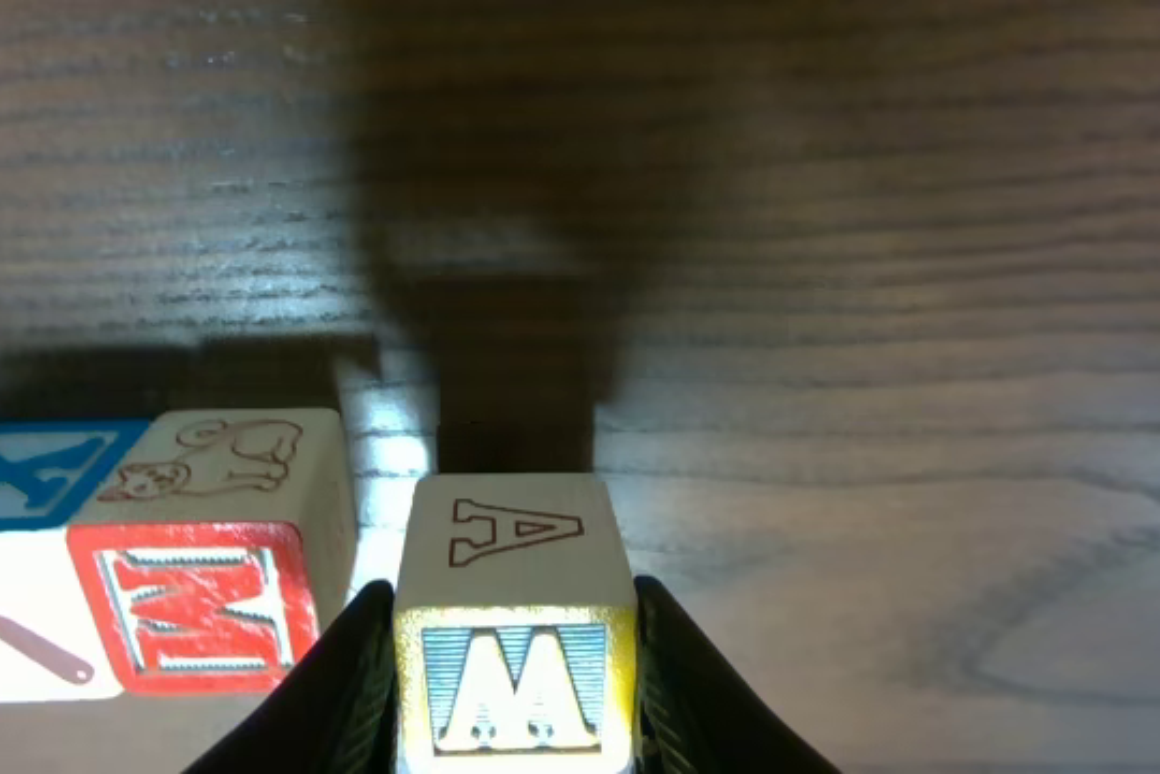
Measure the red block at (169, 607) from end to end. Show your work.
True size ≈ 2.9 cm
Opposite edges: (90, 610), (311, 604)
Apparent size = sqrt((311 - 90)^2 + (610 - 604)^2) = 221 px
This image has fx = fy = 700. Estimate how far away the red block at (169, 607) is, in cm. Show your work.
Depth = focal length * true size / apparent size = 700 * 2.9 / 221 = 9.2 cm
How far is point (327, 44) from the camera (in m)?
0.091
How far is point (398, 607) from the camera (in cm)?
8.1
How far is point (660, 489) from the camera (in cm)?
12.4
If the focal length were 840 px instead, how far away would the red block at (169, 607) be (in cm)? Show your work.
Depth = focal length * true size / apparent size = 840 * 2.9 / 221 = 11.0 cm
